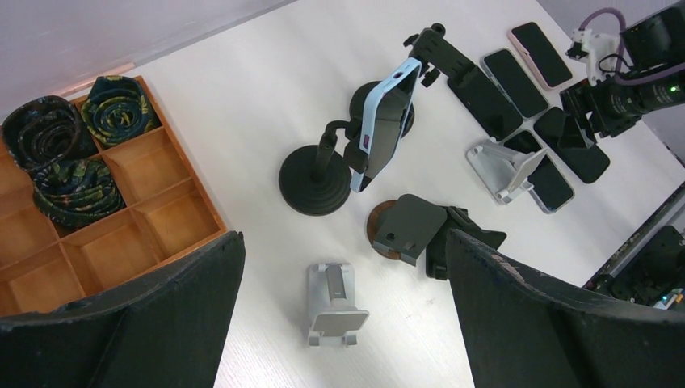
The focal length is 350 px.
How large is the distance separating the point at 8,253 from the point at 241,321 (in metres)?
0.301

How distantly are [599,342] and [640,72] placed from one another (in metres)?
0.552

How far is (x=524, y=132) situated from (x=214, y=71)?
55.0 cm

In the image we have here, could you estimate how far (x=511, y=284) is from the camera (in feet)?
0.292

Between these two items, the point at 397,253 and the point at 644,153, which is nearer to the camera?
the point at 397,253

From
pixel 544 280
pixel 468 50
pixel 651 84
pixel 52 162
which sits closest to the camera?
pixel 544 280

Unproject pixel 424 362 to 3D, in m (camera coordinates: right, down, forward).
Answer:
(0.109, 0.239, 0.496)

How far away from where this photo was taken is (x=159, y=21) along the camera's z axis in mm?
523

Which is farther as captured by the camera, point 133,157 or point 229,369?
point 133,157

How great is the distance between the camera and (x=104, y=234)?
0.460 meters

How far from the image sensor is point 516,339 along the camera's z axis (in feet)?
0.285

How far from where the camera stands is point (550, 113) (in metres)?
0.658

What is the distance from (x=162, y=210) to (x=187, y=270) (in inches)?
17.33

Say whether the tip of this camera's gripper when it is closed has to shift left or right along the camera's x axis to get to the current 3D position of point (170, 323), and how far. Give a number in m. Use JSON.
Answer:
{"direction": "left", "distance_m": 0.043}

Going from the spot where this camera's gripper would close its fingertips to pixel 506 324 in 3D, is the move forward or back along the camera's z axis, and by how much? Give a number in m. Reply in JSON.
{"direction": "back", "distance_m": 0.057}

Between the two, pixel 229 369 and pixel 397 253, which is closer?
pixel 229 369

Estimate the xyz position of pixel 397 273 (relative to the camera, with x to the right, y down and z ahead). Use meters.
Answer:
(0.075, 0.118, 0.525)

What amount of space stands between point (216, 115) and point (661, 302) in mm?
803

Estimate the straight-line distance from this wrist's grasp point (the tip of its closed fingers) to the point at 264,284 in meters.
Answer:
0.371

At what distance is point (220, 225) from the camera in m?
0.450

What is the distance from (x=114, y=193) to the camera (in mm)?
437

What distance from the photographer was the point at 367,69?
2.030ft

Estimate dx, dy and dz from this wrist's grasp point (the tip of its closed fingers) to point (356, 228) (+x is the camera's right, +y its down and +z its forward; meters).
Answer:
(0.015, 0.032, 0.384)

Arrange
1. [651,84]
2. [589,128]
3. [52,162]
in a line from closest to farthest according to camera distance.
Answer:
[52,162], [651,84], [589,128]

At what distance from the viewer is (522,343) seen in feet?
0.275

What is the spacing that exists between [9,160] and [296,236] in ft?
1.295

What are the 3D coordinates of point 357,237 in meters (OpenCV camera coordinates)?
(0.014, 0.064, 0.530)
